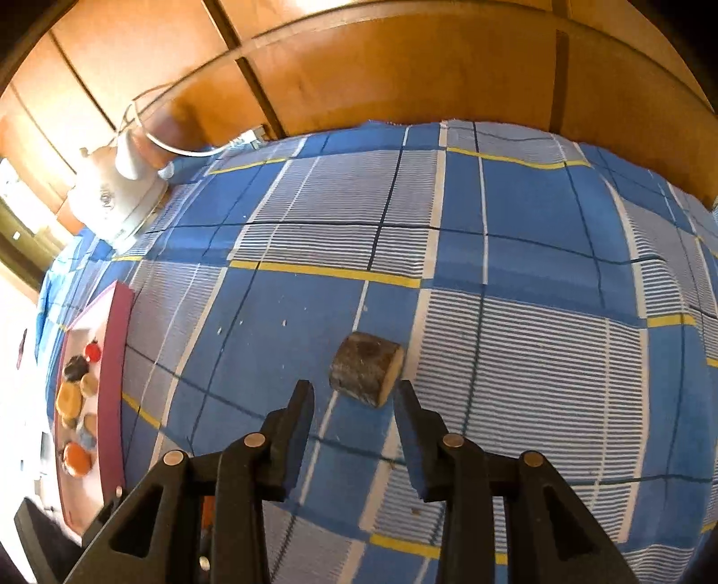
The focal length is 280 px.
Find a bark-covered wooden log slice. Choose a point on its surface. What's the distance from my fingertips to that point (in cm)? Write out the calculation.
Where the fingertips would meet: pixel (356, 389), depth ≈ 12.9 cm
Bark-covered wooden log slice: pixel (366, 375), depth ≈ 12.3 cm
Forward = object depth - fingertip depth = 12.3 - 12.9 = -0.6 cm
Right of the fingertips ≈ 0.5 cm
Down from the fingertips ≈ -0.8 cm
Straight-line distance = √(forward² + right² + down²) = √((-0.6)² + 0.5² + (-0.8)²) = 1.1 cm
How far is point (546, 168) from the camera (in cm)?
18.5
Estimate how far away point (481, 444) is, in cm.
12.1
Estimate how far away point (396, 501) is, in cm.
11.8
